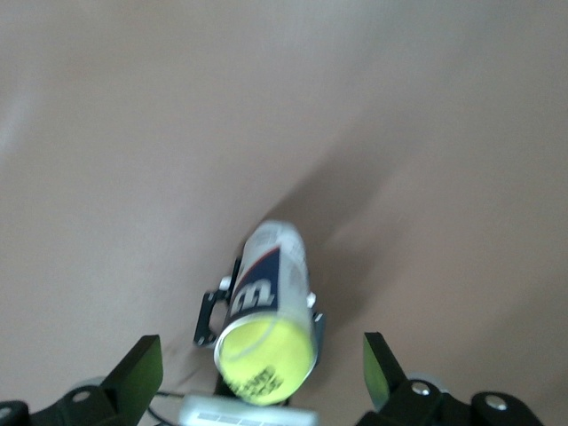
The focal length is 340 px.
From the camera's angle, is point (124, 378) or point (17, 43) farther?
point (17, 43)

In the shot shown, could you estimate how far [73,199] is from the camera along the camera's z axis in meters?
0.43

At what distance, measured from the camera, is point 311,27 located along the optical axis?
370 mm

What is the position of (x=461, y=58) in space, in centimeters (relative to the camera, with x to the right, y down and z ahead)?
(19.5, -17.4, 37.9)

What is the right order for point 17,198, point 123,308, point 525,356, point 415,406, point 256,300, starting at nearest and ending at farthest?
point 415,406 → point 256,300 → point 17,198 → point 123,308 → point 525,356

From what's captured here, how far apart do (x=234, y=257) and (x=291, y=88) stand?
0.743 ft

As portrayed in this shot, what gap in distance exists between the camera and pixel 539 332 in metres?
0.50

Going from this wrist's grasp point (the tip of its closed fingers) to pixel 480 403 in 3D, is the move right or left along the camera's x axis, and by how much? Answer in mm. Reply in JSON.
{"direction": "right", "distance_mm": 66}

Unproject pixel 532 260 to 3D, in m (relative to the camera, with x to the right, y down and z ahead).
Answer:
(0.337, 0.063, 0.464)

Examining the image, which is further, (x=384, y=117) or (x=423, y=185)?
(x=423, y=185)

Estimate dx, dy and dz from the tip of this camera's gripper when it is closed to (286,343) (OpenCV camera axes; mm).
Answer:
(11, 36, 89)

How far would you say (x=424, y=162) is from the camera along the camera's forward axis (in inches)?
16.60

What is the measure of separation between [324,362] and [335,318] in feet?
0.26

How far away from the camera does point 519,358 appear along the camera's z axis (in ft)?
1.70

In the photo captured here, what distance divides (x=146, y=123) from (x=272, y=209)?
18.3 centimetres

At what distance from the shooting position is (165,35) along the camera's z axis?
14.68 inches

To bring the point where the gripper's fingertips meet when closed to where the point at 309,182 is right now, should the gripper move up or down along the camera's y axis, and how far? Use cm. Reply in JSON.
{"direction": "up", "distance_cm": 10.0}

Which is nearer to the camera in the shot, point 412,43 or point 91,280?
point 412,43

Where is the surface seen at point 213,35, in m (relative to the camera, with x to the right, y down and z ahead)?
(-0.079, -0.196, 0.372)

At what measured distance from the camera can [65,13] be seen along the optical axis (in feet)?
1.19

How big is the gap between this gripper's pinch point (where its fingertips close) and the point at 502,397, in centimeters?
9.9

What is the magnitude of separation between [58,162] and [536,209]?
0.61 metres

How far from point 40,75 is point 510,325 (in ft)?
2.29

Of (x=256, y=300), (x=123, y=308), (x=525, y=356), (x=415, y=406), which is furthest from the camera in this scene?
(x=525, y=356)

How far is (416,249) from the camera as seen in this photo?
1.519 ft

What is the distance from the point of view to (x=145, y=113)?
0.40 meters

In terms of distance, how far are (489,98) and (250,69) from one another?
0.910ft
